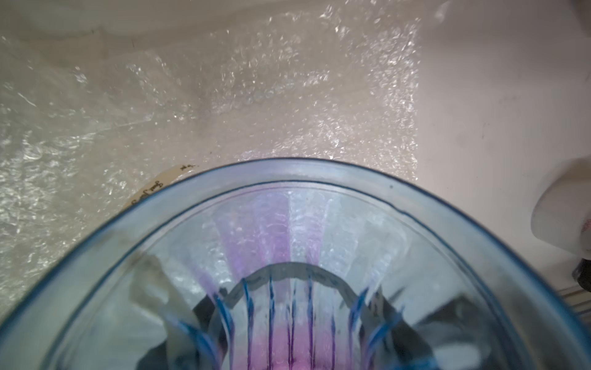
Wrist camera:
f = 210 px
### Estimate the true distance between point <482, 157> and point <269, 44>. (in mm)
287 millimeters

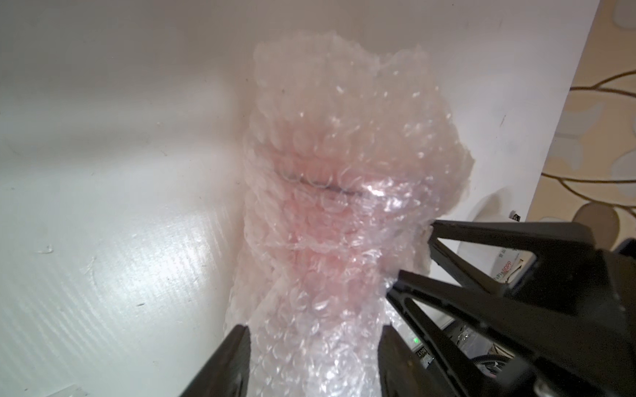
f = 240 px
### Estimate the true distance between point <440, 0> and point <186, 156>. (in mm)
219 millimeters

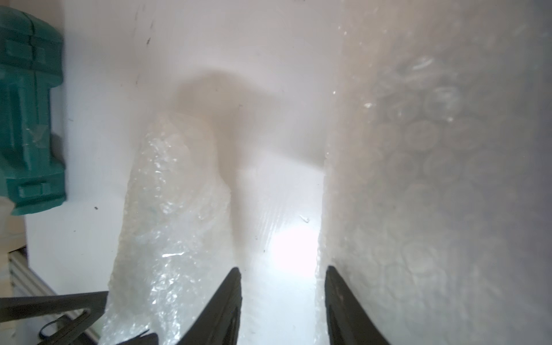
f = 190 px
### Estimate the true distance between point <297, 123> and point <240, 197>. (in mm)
79 millimeters

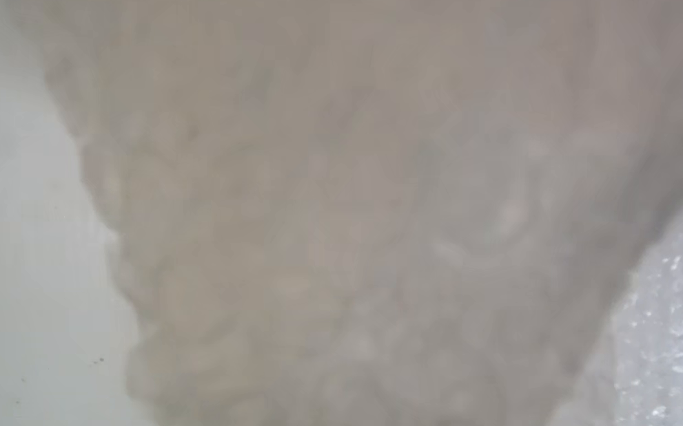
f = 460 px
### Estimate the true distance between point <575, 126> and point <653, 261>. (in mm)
56 millimeters

